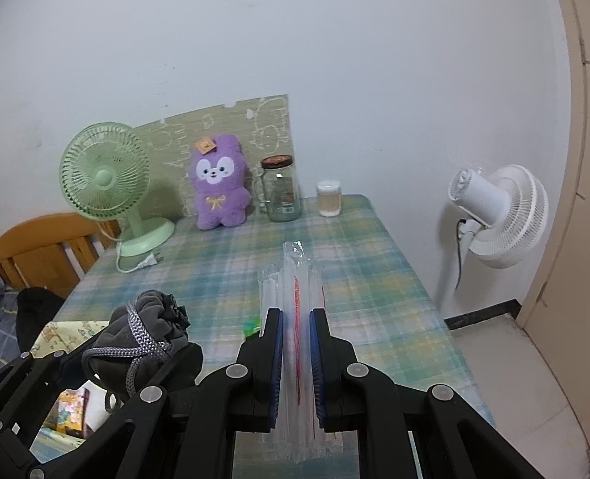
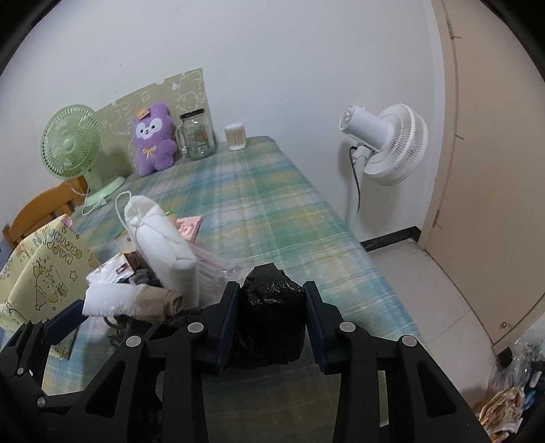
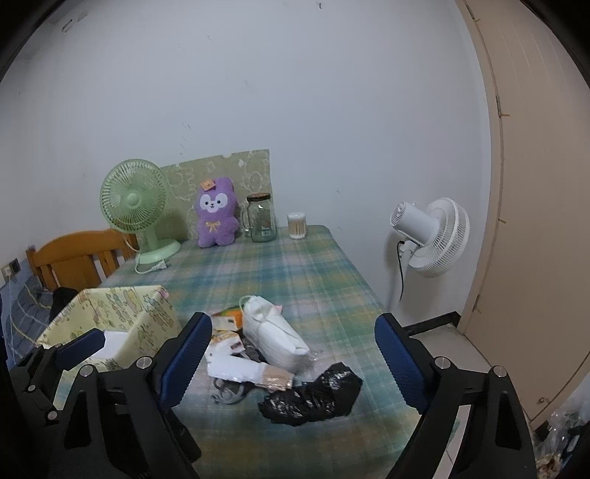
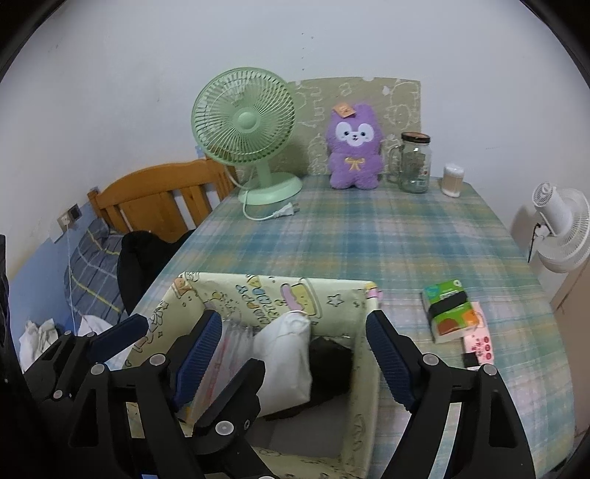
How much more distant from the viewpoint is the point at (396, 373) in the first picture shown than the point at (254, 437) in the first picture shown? The point at (396, 373) in the first picture shown sits 4.5 cm further back.
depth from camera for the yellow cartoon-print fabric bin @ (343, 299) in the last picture That's 18.6 cm.
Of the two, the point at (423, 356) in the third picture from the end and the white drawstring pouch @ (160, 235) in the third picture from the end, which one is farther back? The white drawstring pouch @ (160, 235) in the third picture from the end lies farther out.
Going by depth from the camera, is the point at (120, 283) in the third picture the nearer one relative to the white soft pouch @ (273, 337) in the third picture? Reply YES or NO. NO
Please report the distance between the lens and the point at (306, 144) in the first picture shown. About 65.9 cm from the camera.
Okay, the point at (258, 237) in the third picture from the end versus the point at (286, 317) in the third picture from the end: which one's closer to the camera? It's the point at (286, 317) in the third picture from the end.
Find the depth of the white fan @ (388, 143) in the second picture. The depth is 50.8 cm.
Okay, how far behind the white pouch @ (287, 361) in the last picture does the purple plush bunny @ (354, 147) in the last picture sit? About 30.8 cm further away.
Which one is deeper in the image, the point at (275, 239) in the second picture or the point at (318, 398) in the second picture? The point at (275, 239) in the second picture sits farther back.
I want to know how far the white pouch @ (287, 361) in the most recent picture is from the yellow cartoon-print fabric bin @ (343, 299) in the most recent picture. Roughly 6.9 cm.
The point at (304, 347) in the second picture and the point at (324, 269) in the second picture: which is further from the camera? The point at (324, 269) in the second picture sits farther back.
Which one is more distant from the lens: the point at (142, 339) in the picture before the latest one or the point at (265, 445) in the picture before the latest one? The point at (142, 339) in the picture before the latest one is farther.
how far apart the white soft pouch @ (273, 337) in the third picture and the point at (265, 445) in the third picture About 12.0 cm.
